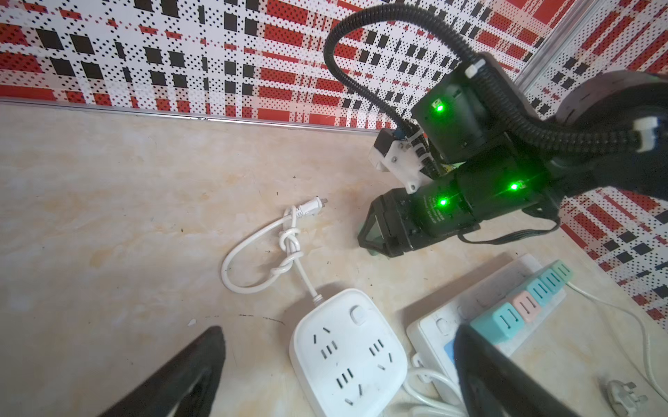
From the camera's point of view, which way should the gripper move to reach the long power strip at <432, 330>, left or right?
right
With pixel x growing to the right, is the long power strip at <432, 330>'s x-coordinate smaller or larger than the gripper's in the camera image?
larger
